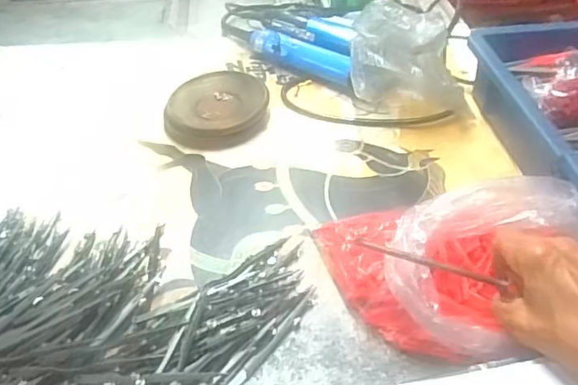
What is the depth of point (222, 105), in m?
0.608
